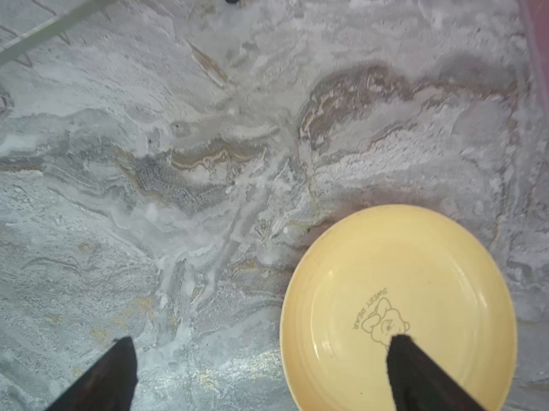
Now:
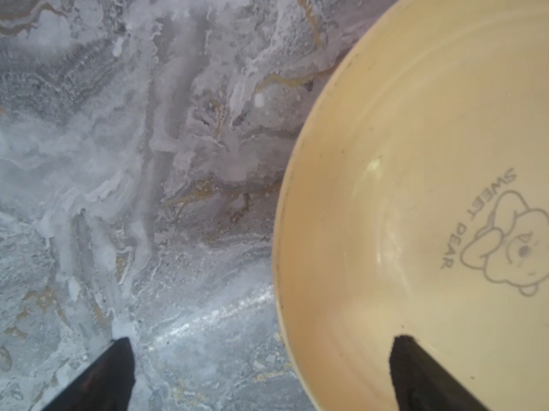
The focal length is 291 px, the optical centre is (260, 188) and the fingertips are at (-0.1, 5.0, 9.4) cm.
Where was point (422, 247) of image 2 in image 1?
[345, 316]
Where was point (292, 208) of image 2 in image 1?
[295, 283]
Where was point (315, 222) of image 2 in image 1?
[301, 292]
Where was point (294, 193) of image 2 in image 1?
[297, 276]
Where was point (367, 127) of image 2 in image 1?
[329, 255]
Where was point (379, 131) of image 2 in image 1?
[334, 258]
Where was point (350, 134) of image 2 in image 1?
[322, 256]
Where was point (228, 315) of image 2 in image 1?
[245, 334]
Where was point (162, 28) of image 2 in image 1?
[251, 188]
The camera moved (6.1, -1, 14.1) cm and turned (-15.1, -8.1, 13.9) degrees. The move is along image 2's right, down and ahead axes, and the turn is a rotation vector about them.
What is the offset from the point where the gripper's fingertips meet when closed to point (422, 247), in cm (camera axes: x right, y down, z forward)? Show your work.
Same point in image 1: (345, 316)
Lens distortion: small, but non-square pixels can throw off triangulation
Depth by eye ≈ 12.2 cm
Right of the camera ≈ 6.8 cm
Down from the camera ≈ 2.3 cm
From the fingertips = (right, down, depth) − fingertips = (6.8, 2.3, 12.2) − (-0.1, 5.0, 9.4) = (6.9, -2.7, 2.8) cm
Would the fingertips close on that exact spot? no
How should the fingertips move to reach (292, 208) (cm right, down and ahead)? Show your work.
Same point in image 1: (295, 283)
Lens distortion: small
Without the rotation = (295, 283) rotated by (15.1, 8.1, -13.9) degrees = (348, 190)
Parallax in x = 348 − 292 = 56 px
Pixels from centre = 348 − 260 = 88 px
Depth = (focal length × move right − pixels from centre × move ahead) ÷ parallax = (291 × 6.1 − 88 × 14.1) ÷ 56 = (1775.1 − 1240.8) ÷ 56 = 534.3 ÷ 56 = 9.5 cm
Right of the camera = (x − centre x) × depth ÷ focal length = (292 − 260) × 9.5 ÷ 291 = 1.0 cm
Down from the camera = (y − centre y) × depth ÷ focal length = (208 − 188) × 9.5 ÷ 291 = 0.7 cm
From the fingertips = (right, down, depth) − fingertips = (1.0, 0.7, 9.5) − (-0.1, 5.0, 9.4) = (1.1, -4.3, 0.1) cm
Would the fingertips close on that exact spot? no
